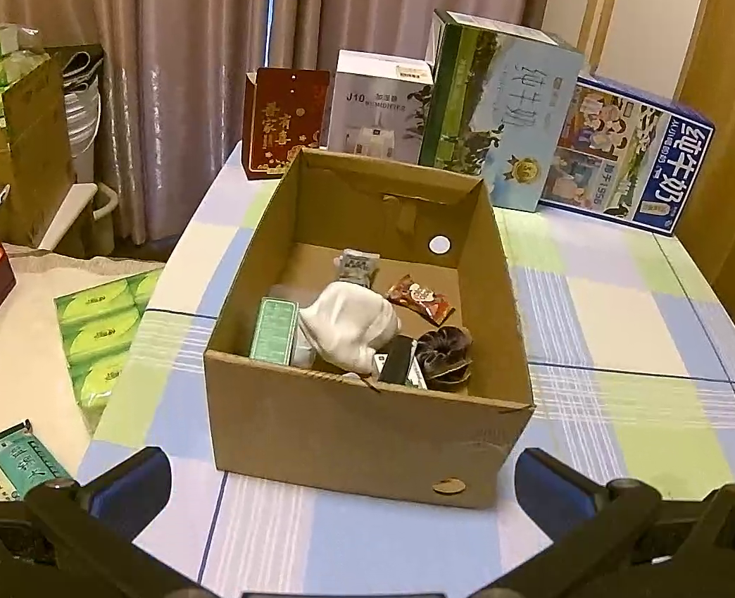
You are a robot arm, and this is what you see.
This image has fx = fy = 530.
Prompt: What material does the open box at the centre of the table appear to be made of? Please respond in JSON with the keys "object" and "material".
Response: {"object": "open box", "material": "cardboard"}

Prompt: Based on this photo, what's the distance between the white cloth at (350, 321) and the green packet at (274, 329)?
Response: 3.5 inches

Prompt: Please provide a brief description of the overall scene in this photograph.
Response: An open box holding several small items, including a bundled white item and a red packet, rests on a covered table. Several printed packages stand in a row behind it, with curtains in the background. Two dark gripper parts are visible along the lower edge of the image.

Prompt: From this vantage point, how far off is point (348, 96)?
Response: 27.0 inches

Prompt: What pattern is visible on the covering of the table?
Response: A multicoloured check pattern

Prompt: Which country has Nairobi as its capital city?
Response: Kenya

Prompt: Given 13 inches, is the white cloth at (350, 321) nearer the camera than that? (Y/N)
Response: N

